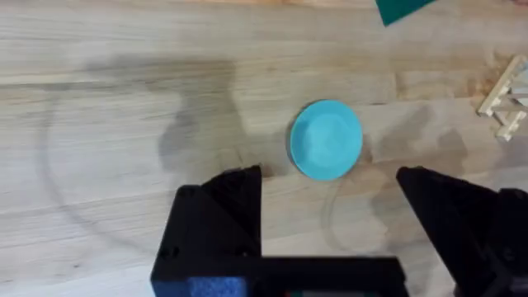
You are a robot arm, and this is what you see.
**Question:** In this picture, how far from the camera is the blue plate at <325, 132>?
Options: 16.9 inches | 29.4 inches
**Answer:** 16.9 inches

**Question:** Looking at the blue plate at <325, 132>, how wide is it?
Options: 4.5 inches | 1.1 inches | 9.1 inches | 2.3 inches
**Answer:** 4.5 inches

